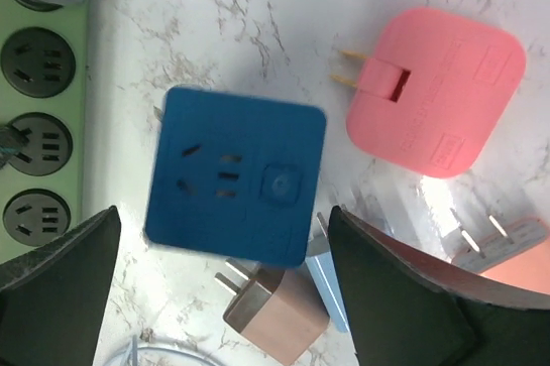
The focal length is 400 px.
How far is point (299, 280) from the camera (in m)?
0.207
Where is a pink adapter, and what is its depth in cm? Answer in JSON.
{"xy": [437, 93], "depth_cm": 16.3}
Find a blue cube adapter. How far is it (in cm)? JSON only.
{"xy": [235, 178], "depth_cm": 13.7}
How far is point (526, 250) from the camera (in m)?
0.157
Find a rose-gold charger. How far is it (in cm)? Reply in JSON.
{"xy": [276, 309], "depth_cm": 20.0}
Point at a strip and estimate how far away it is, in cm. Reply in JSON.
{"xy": [39, 73], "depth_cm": 20.8}
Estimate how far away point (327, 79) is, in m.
0.195
